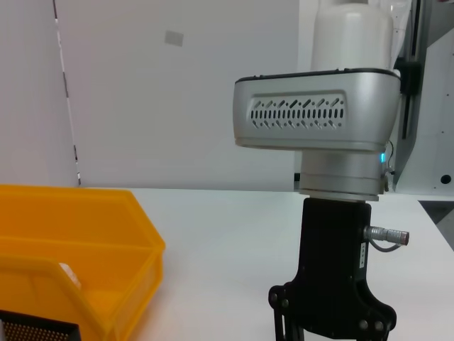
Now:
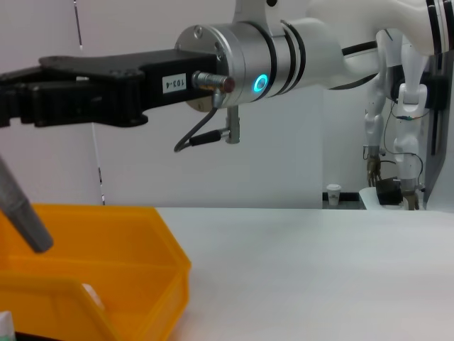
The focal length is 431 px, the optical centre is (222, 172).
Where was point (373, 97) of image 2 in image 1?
hidden
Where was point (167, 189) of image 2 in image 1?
[143, 170]
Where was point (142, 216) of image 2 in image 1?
[117, 199]
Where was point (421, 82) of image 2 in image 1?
[395, 67]
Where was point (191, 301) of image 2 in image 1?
[164, 279]
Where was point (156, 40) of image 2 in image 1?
[133, 21]
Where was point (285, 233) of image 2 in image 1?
[257, 215]
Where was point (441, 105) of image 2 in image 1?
[413, 90]
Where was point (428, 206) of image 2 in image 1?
[398, 188]
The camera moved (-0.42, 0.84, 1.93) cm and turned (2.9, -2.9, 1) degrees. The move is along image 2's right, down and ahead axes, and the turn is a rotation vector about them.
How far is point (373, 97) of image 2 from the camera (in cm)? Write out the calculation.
Same point in image 1: hidden, so can't triangulate
Estimated depth ≈ 210.3 cm
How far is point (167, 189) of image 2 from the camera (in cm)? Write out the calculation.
Same point in image 1: (143, 170)
Lens distortion: small
Without the rotation = (143, 170) rotated by (-2.9, 2.9, -1) degrees = (165, 193)
Parallax in y = 193 − 189 = 4 px, too small to triangulate
Estimated depth ≈ 78.2 cm
